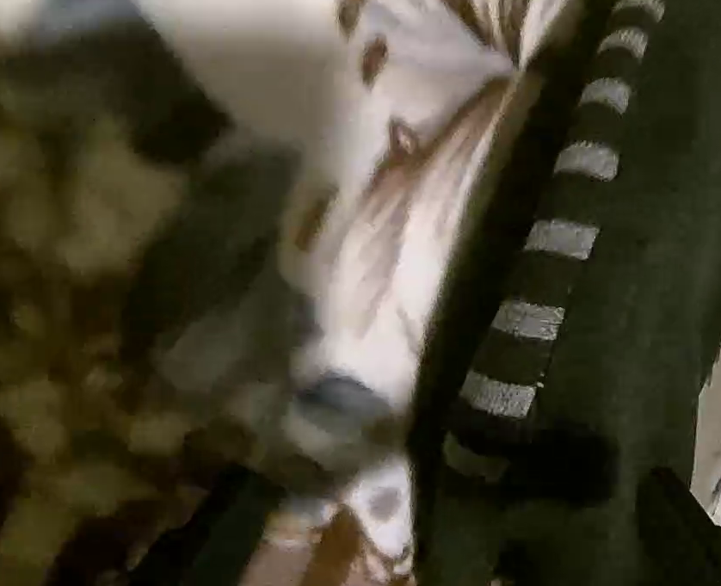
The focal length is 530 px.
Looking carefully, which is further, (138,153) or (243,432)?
(243,432)

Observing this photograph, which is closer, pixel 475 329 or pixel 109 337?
pixel 109 337

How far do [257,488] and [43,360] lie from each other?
0.050 metres

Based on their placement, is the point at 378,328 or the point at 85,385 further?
the point at 378,328

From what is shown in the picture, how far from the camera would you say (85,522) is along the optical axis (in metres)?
0.087

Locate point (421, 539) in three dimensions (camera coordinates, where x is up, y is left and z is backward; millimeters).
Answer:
(-72, -16, -143)

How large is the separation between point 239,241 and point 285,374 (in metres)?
0.030

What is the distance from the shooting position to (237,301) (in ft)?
0.326

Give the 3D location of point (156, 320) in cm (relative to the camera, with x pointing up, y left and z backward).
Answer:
(-0.4, 3.7, -9.1)

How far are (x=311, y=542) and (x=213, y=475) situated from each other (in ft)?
0.112

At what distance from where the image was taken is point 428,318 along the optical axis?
128 mm

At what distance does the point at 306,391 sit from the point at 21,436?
0.199ft

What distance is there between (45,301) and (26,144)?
0.026 m

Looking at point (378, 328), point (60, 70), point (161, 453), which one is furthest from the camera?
point (378, 328)

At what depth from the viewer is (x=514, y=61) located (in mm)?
125

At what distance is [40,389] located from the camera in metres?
0.080

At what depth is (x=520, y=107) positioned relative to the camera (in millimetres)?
131

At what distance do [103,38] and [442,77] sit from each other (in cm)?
7.4

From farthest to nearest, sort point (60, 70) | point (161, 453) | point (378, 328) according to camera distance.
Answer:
point (378, 328)
point (161, 453)
point (60, 70)

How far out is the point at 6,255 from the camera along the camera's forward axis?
0.238ft

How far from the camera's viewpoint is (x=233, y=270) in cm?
9.8

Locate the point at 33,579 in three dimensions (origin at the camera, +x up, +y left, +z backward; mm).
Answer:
(-55, 69, -80)

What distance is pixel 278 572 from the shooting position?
0.377 ft
